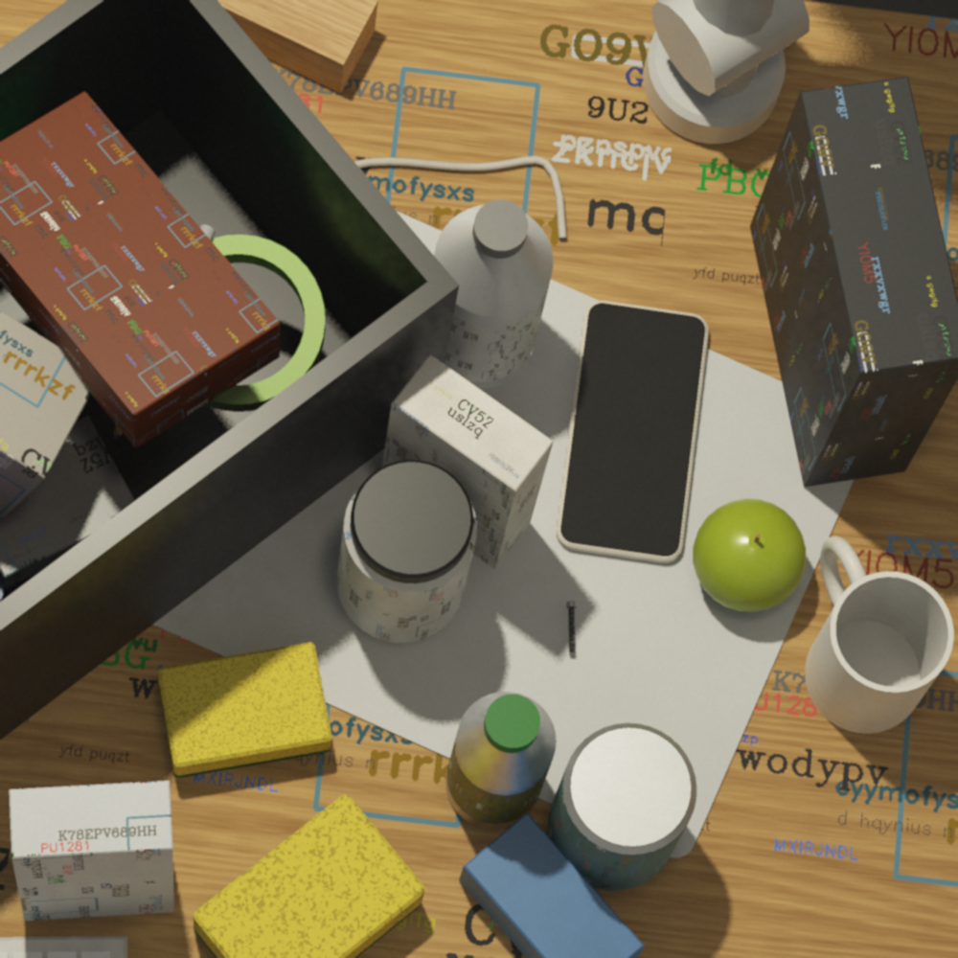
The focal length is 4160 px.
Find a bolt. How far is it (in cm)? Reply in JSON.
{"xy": [571, 627], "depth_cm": 241.5}
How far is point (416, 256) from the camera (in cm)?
224.5
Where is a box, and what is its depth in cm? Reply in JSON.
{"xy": [471, 451], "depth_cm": 227.7}
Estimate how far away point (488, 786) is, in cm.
228.5
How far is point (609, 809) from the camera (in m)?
2.277
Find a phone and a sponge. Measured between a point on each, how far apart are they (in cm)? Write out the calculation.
Phone: at (632, 432), depth ≈ 244.8 cm
Sponge: at (314, 894), depth ≈ 232.5 cm
Gap in the image plane ≈ 31.7 cm
Depth gap = 244.8 - 232.5 = 12.3 cm
Distance = sqrt(gap in the image plane^2 + depth gap^2) = sqrt(31.7^2 + 12.3^2) = 34.0 cm
